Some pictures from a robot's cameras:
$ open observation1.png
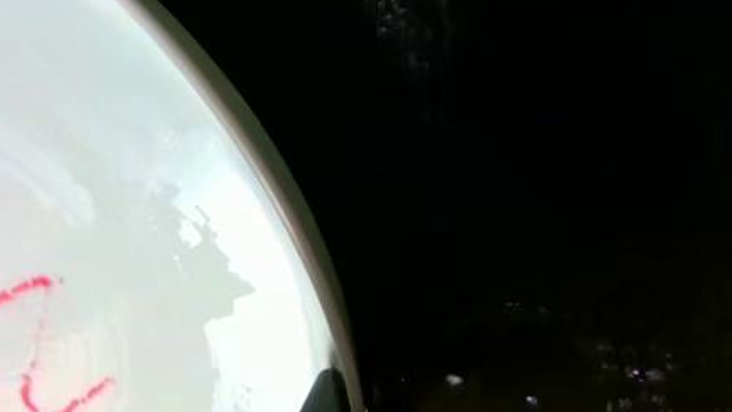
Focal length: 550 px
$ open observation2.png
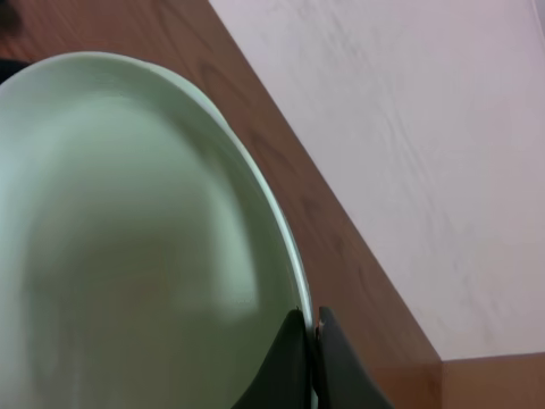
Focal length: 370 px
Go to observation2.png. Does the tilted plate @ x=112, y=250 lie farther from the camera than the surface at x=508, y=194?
no
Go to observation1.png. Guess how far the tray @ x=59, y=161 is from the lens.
~94 millimeters
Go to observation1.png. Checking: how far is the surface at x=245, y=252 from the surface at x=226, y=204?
~9 millimeters
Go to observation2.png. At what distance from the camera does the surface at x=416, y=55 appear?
~464 millimeters
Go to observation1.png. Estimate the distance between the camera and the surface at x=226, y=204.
~89 millimeters
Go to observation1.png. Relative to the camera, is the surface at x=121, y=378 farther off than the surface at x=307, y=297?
yes
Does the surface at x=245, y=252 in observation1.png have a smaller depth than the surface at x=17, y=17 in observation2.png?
yes
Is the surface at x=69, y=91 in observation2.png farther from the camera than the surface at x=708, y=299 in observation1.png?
yes
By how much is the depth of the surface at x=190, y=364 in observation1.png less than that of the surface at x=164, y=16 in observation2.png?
330 millimeters
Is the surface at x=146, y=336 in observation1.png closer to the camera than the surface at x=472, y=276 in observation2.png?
yes
